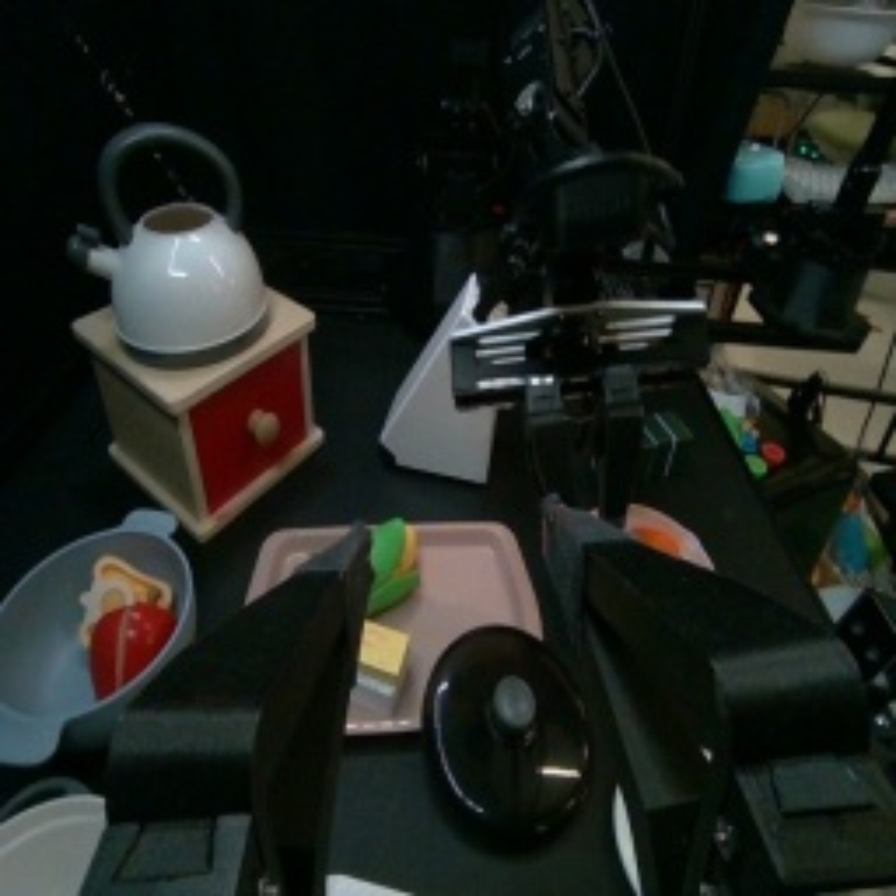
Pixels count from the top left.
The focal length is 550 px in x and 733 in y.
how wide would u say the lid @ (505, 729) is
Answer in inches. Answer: 4.0 inches
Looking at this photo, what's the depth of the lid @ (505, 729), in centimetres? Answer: 33.8 centimetres
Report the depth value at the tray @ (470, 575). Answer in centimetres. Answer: 45.4 centimetres
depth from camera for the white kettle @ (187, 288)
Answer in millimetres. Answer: 412 millimetres
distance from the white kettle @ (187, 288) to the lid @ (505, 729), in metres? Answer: 0.329 metres
